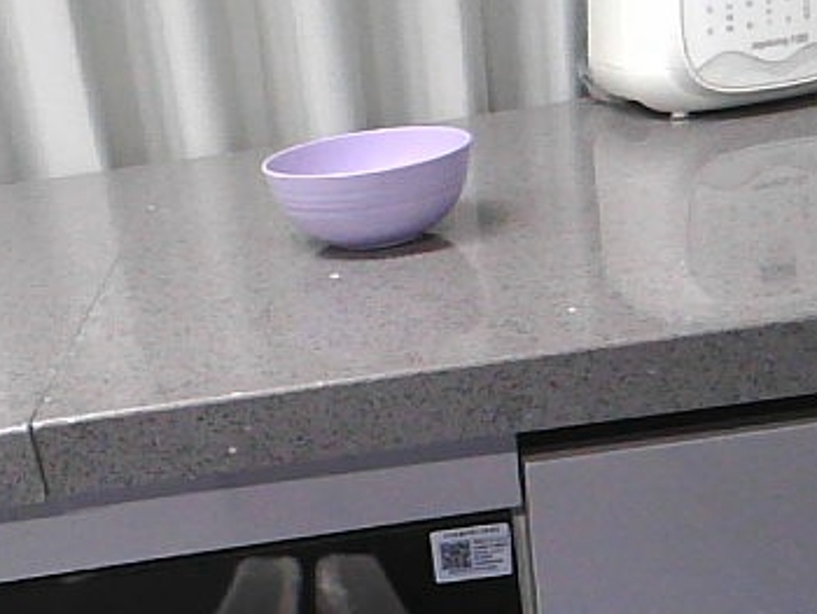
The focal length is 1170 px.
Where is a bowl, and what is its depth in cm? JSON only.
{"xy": [369, 190], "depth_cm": 69.1}
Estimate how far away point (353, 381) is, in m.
0.54
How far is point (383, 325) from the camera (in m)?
0.61
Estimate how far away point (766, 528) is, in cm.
58.9
